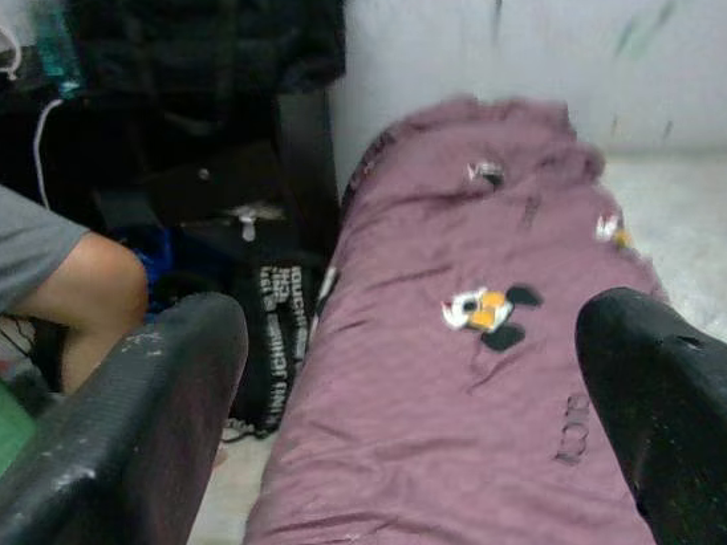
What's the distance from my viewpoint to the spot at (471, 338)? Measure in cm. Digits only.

63.7

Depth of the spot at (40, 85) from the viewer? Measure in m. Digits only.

1.001

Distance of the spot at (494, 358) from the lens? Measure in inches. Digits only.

23.6

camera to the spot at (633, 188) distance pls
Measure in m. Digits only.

1.033

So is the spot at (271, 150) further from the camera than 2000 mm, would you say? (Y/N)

N

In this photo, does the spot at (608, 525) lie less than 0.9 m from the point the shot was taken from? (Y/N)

Y

